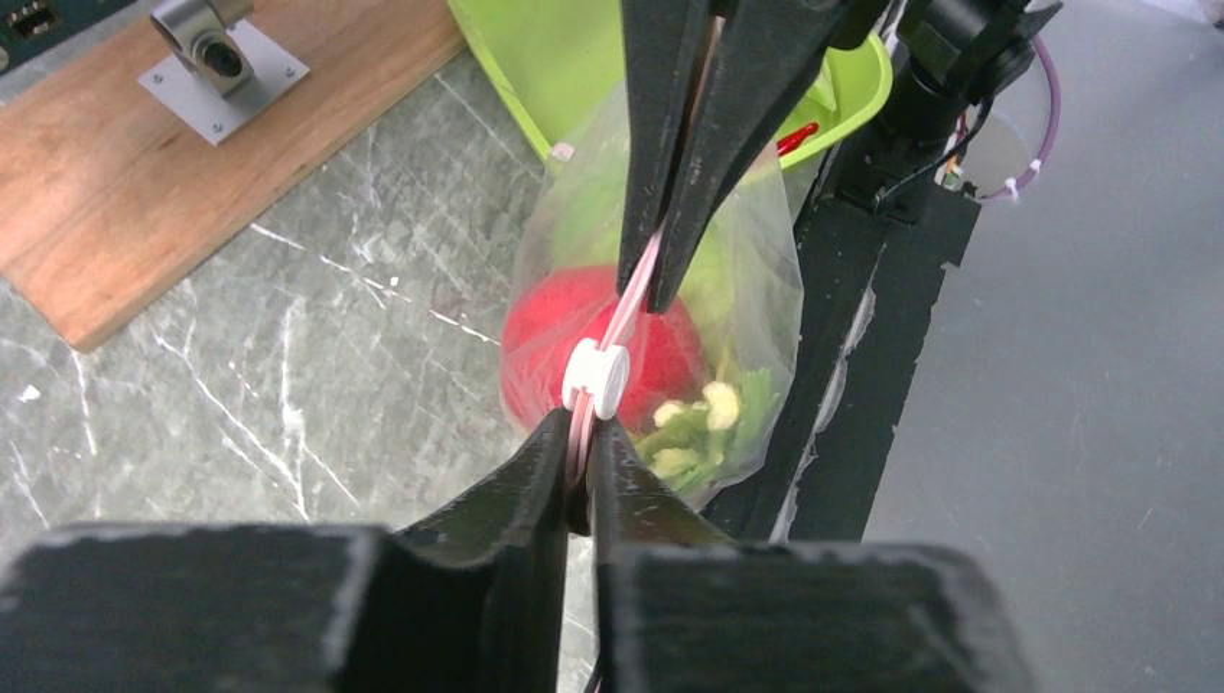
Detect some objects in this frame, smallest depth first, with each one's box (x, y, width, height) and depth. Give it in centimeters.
1. green artificial vegetable: [635, 351, 146, 146]; 18.4 cm
2. metal bracket: [139, 0, 170, 146]; 47.1 cm
3. wooden board: [0, 0, 462, 351]; 47.1 cm
4. green plastic bin: [449, 0, 443, 167]; 53.5 cm

